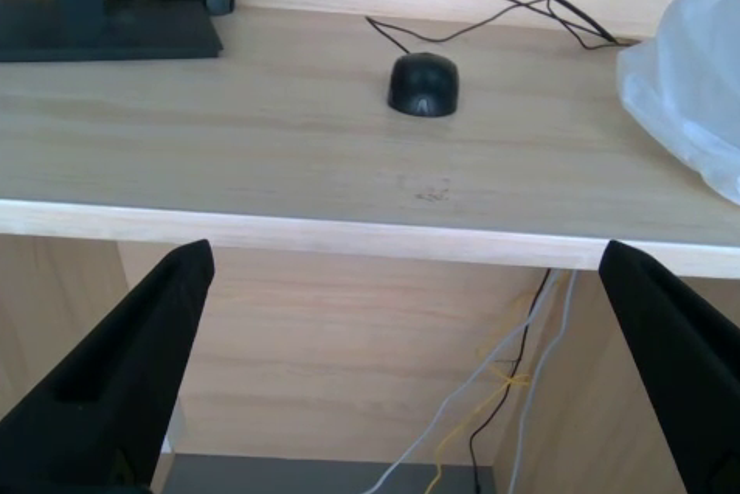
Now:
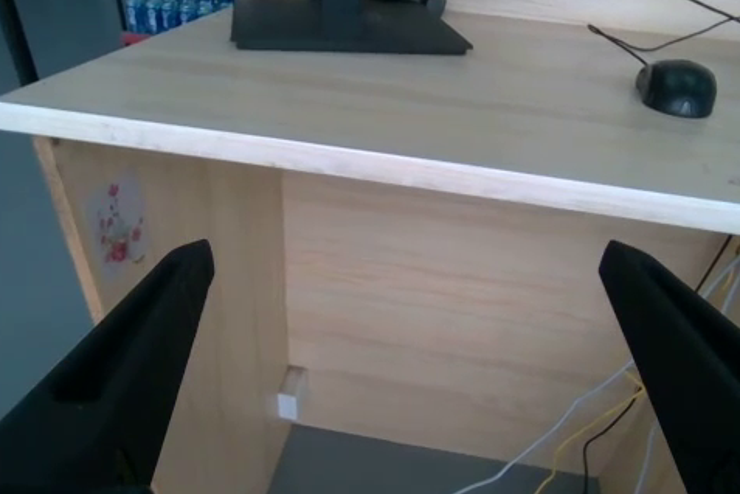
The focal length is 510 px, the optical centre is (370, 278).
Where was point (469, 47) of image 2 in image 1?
[220, 48]
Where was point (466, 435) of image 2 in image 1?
[355, 441]
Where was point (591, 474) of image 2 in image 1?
[482, 465]
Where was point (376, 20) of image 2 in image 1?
[120, 23]
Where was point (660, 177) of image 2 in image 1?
[322, 195]
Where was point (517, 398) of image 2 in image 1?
[397, 399]
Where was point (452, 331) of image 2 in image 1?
[318, 340]
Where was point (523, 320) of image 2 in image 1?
[387, 322]
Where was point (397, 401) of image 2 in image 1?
[279, 416]
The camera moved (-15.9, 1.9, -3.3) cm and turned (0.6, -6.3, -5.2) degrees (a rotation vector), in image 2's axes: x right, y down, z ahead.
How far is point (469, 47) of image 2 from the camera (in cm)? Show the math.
Match in image 1: (220, 48)
Lens distortion: small
Without the rotation = (220, 48) rotated by (-0.6, 6.3, 5.2) degrees = (300, 50)
Parallax in x = 300 - 469 = -169 px
Pixels from centre = 300 - 370 = -70 px
Depth = (focal length · move right - pixels from centre · move ahead) / parallax = (510 · (-15.9) - (-70) · (-3.3)) / (-169) = (-8109 - 231) / (-169) = -8340 / (-169) = 49.3 cm
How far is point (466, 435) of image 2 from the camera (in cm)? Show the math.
Match in image 1: (355, 441)
Lens distortion: small
Without the rotation = (355, 441) rotated by (-0.6, 6.3, 5.2) degrees = (396, 448)
Parallax in x = 396 - 466 = -70 px
Pixels from centre = 396 - 370 = 26 px
Depth = (focal length · move right - pixels from centre · move ahead) / parallax = (510 · (-15.9) - 26 · (-3.3)) / (-70) = (-8109 - (-85.8)) / (-70) = -8023.2 / (-70) = 114.6 cm
